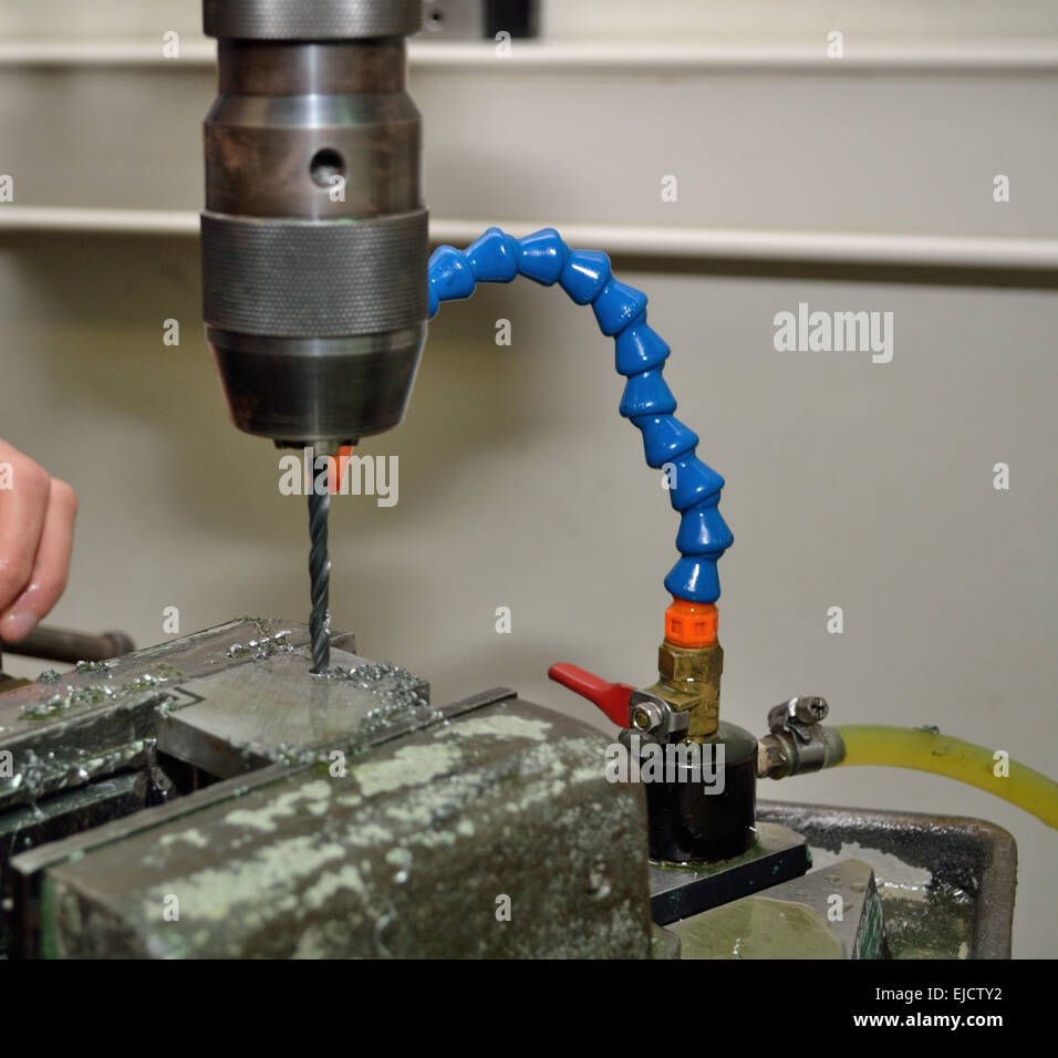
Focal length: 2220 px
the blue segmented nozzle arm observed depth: 0.60 meters.
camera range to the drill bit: 0.55 meters.
